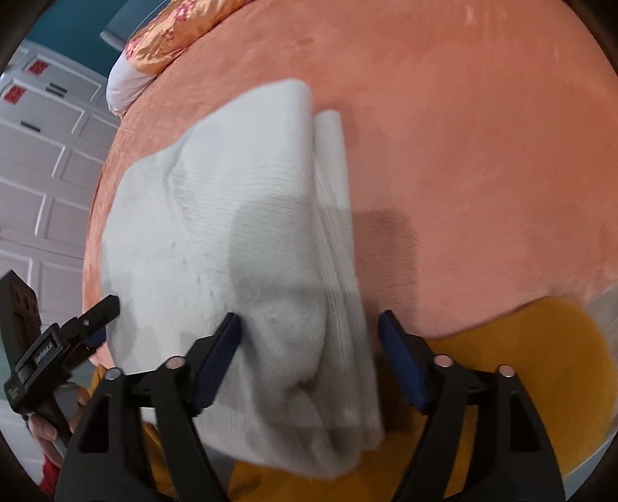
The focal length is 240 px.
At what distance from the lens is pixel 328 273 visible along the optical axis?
0.384ft

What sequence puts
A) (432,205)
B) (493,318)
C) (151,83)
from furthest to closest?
(151,83), (432,205), (493,318)

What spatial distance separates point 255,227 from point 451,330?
0.109 metres

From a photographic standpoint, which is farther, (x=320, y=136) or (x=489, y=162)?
(x=320, y=136)

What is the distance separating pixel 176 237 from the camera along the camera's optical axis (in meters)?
0.138

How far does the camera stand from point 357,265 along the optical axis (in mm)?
125

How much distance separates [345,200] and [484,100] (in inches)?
5.00

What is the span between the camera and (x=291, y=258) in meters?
0.106

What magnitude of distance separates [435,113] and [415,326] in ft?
0.430

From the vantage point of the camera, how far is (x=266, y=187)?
0.375ft

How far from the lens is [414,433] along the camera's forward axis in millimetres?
90

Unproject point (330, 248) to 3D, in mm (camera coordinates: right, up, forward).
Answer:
(10, 2, 122)

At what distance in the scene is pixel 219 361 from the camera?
0.081 m

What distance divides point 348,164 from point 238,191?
0.069 m

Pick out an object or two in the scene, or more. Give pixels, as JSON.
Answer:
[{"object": "floral orange pillow", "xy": [170, 43]}]

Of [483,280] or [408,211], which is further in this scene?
[408,211]

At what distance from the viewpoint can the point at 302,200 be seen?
11.4 cm

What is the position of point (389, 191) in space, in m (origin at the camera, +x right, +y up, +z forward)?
(0.044, 0.035, 0.125)
